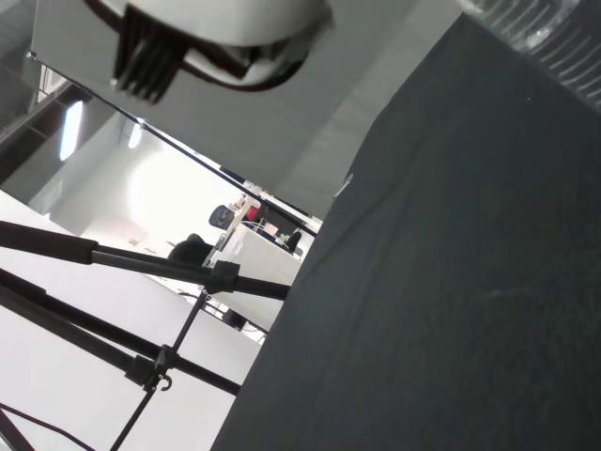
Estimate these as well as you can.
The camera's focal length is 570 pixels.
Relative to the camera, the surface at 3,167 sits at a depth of 7309 mm.
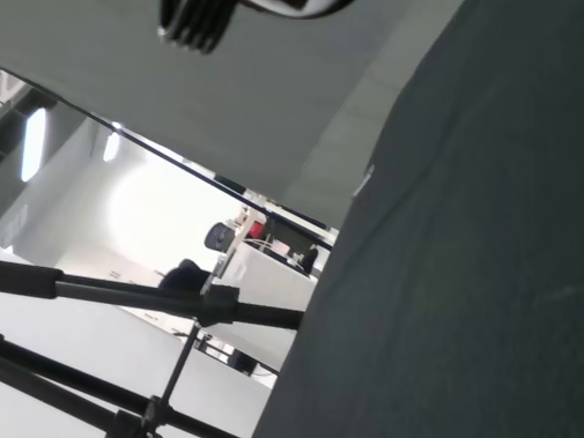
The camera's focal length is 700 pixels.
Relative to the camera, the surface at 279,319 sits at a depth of 684 mm.
